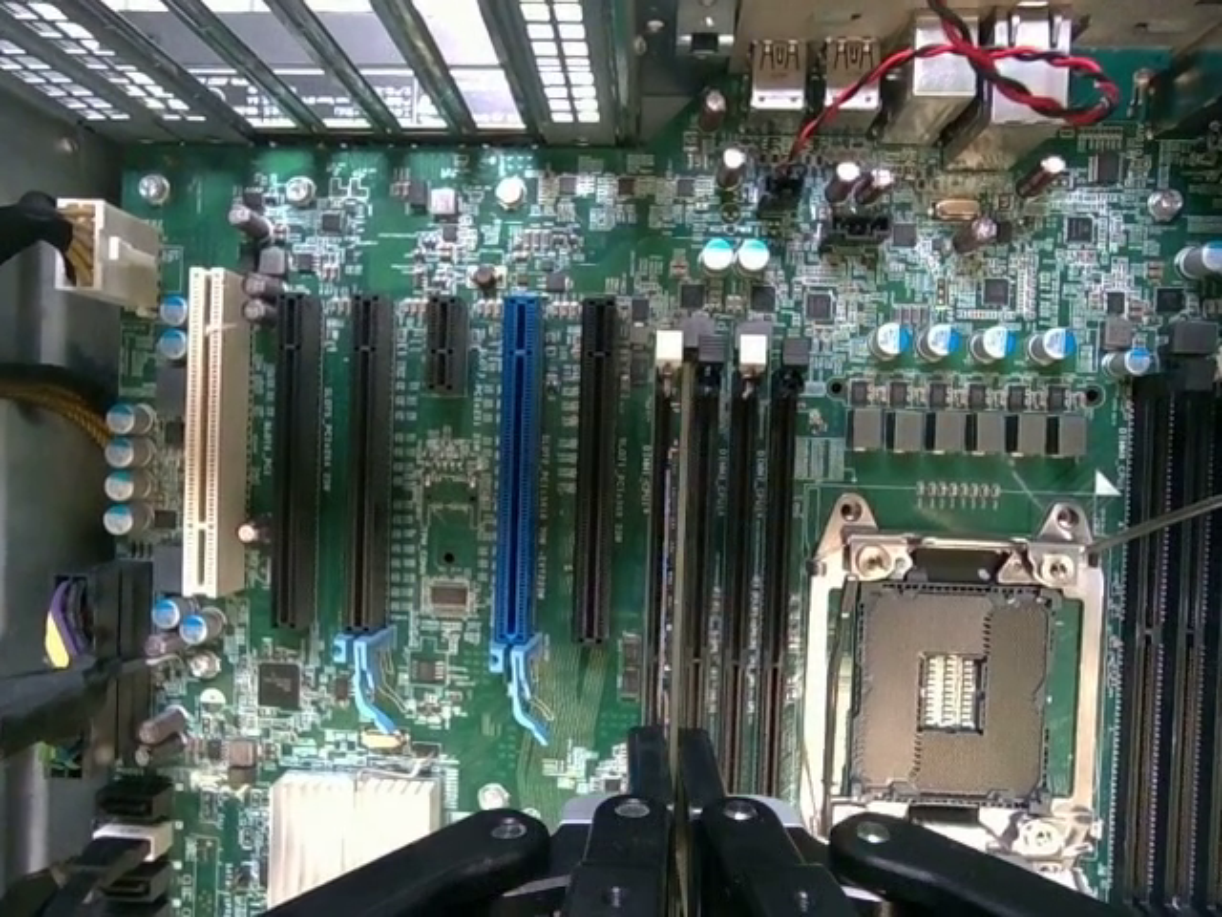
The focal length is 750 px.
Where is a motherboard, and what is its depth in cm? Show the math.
Pixel: (537, 453)
Opposite edges: (107, 521), (1127, 498)
Size in the image = √((1127 − 107)² + (521 − 498)²) = 1020 px
Actual size ≈ 27.2 cm
Depth = focal length × actual size ÷ size in the image = 750 × 27.2 ÷ 1020 = 20.0 cm
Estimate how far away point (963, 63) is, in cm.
16.9
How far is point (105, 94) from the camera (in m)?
0.181
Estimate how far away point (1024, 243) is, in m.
0.197
